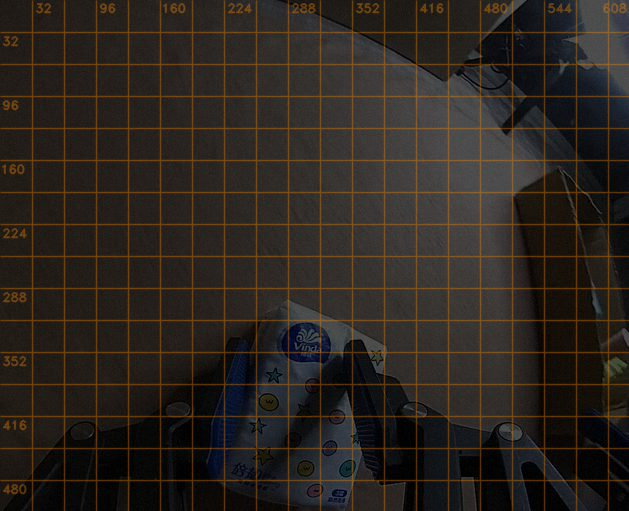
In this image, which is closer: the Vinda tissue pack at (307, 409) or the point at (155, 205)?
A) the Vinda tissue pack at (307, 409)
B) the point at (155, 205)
A) the Vinda tissue pack at (307, 409)
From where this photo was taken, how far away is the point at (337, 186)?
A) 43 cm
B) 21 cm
B) 21 cm
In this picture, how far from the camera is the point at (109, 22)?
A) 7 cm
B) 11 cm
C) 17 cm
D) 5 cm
C) 17 cm
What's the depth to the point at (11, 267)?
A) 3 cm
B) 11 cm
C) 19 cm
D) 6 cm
B) 11 cm
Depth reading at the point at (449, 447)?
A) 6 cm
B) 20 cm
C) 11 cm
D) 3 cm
A) 6 cm
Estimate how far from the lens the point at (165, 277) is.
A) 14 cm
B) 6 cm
A) 14 cm
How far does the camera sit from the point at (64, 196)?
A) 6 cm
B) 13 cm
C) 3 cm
B) 13 cm
